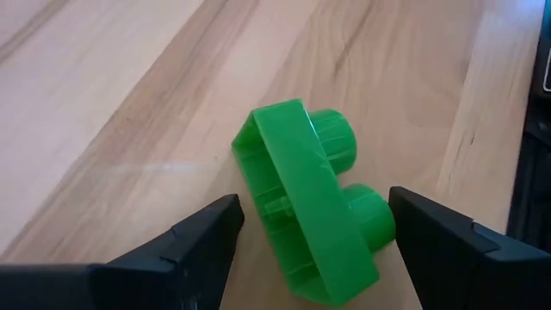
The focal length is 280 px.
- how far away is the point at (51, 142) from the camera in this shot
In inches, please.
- 3.7 inches.
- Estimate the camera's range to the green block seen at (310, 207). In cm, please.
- 7.5 centimeters.
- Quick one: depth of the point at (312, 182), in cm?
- 7.6 centimeters.
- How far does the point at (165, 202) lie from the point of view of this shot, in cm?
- 9.7 centimeters.
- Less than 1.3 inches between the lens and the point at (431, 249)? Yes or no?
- No.
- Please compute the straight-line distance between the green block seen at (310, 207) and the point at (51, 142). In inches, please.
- 3.5 inches.
